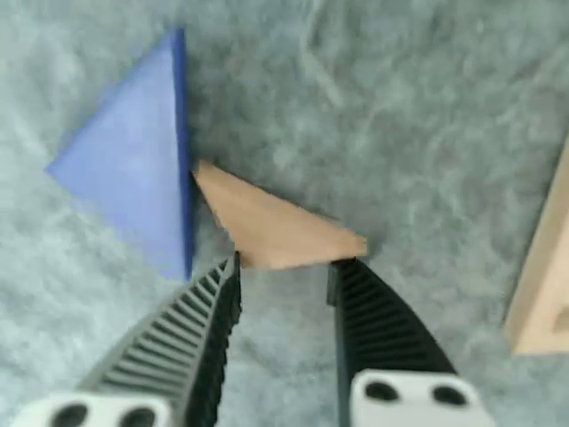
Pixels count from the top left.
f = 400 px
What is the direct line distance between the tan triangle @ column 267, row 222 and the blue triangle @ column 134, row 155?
37 mm

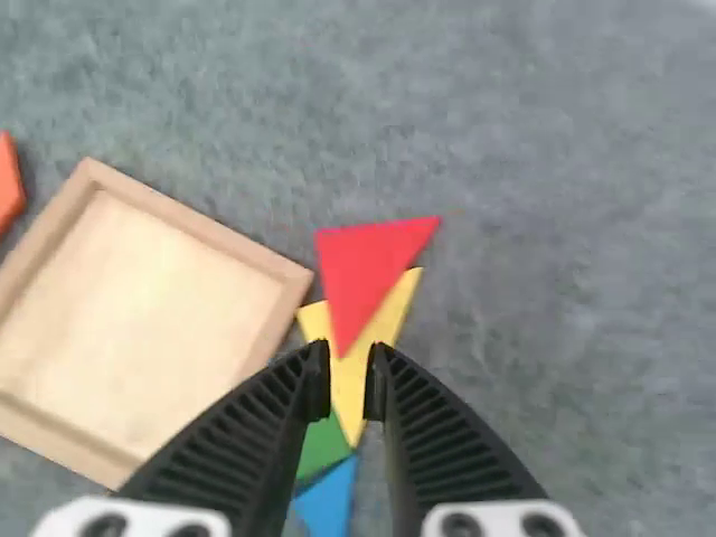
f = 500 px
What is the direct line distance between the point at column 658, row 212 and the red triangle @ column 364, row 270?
183 mm

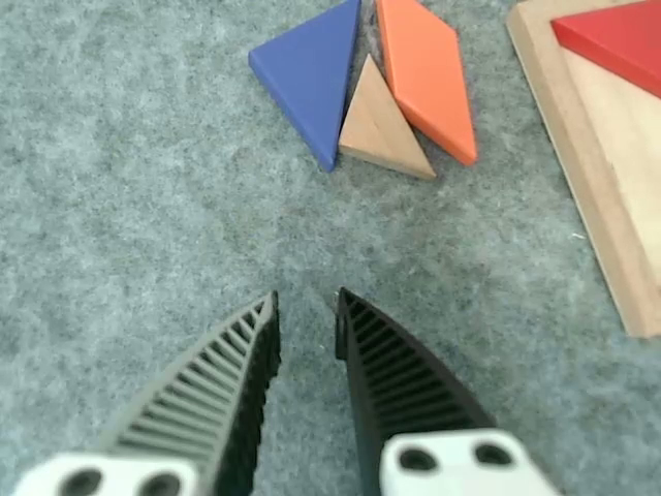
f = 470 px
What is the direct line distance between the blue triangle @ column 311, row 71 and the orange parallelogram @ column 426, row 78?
38 mm

